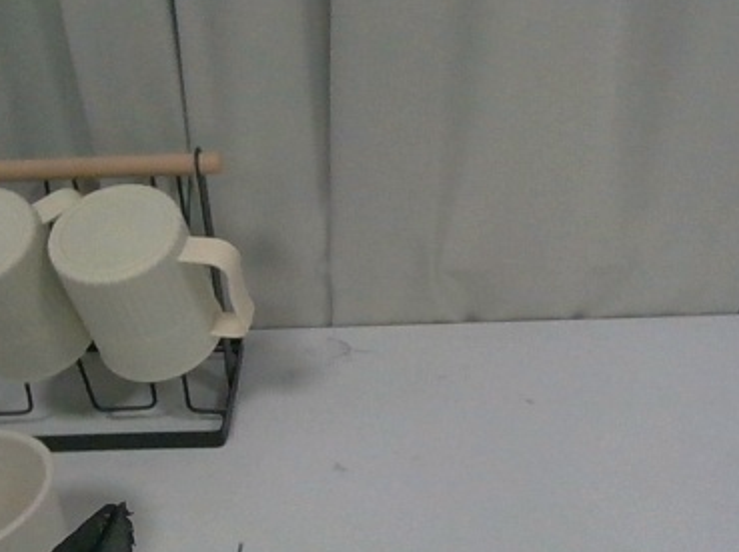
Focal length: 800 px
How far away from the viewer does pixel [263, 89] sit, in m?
0.529

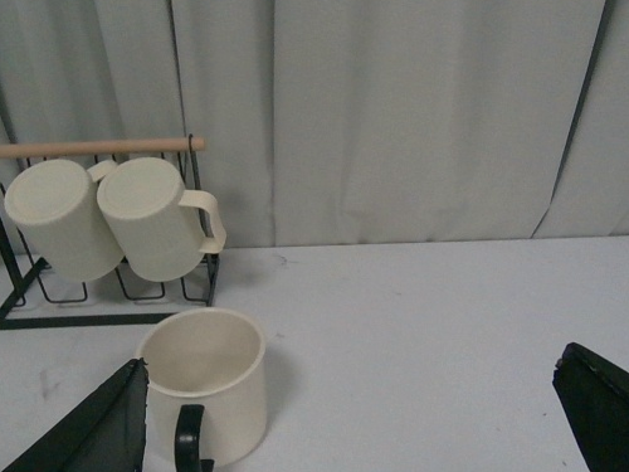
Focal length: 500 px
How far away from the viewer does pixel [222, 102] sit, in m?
0.522

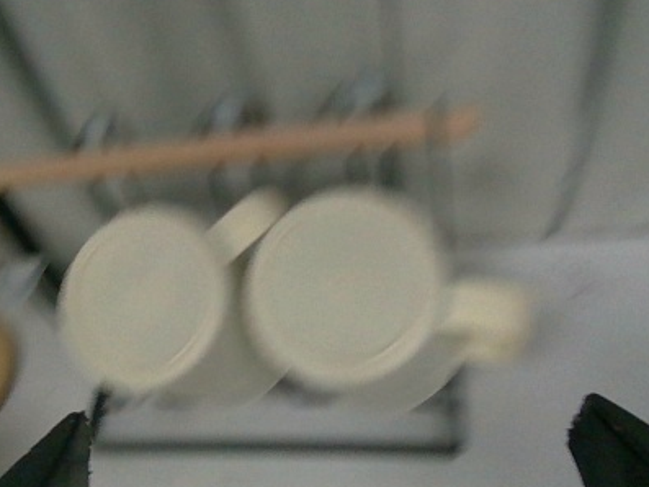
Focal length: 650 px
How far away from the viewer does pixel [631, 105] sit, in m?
0.351

